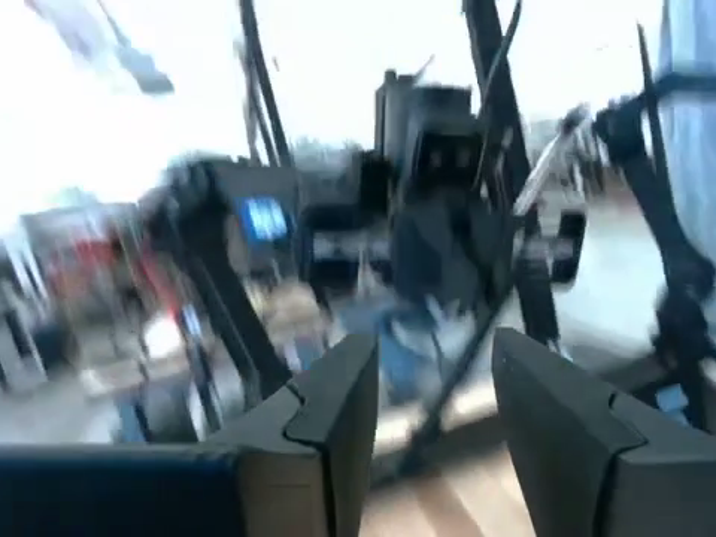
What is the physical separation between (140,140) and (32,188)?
33.91 inches

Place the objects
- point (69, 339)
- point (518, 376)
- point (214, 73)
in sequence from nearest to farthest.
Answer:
1. point (518, 376)
2. point (214, 73)
3. point (69, 339)

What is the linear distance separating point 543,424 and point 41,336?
4841 millimetres

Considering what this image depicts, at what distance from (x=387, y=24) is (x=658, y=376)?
2605 mm

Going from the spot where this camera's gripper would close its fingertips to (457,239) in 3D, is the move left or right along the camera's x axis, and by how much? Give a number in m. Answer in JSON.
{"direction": "right", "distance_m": 0.040}

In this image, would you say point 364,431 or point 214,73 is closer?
point 364,431

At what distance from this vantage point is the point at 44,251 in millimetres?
4012

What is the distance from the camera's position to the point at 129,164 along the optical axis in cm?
370.1

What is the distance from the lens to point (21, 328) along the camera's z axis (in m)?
4.088

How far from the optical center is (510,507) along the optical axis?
1.662 ft

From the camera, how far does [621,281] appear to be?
3466 millimetres

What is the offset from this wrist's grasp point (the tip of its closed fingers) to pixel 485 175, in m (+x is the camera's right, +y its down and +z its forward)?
(0.068, -0.084, 0.217)

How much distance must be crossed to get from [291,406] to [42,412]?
4.734 metres

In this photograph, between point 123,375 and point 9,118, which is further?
point 9,118

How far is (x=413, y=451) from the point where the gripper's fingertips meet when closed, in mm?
547

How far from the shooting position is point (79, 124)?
3.596m

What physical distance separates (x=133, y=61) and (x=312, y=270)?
369.7 centimetres

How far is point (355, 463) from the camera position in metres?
0.076

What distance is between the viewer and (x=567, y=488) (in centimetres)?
6.9

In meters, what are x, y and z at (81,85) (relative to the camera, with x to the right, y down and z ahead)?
(-1.924, -1.277, 3.523)

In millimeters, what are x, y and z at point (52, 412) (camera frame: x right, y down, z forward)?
(-2372, 1127, 3933)

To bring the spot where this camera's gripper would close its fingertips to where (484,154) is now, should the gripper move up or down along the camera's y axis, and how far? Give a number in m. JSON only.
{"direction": "up", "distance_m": 0.098}

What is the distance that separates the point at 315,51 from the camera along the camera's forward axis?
277.6cm

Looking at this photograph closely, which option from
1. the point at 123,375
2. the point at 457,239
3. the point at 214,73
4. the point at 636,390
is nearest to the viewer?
the point at 457,239

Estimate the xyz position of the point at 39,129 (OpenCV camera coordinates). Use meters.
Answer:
(-2.241, -0.986, 3.584)

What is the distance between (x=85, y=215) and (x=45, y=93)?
92.7 cm
